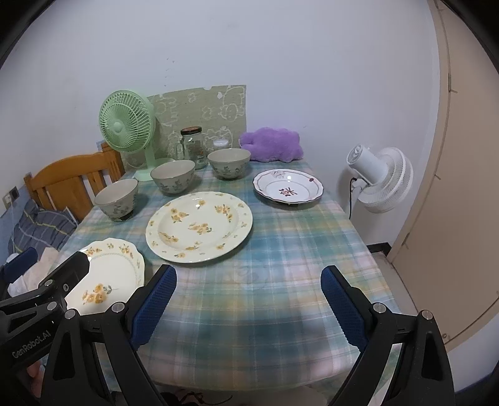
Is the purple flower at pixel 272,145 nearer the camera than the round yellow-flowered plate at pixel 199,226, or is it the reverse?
The round yellow-flowered plate.
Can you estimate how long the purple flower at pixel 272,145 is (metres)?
0.22 metres.
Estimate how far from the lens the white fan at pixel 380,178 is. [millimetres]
594 millimetres.
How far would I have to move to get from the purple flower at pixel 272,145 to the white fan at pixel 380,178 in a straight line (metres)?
0.43 metres.
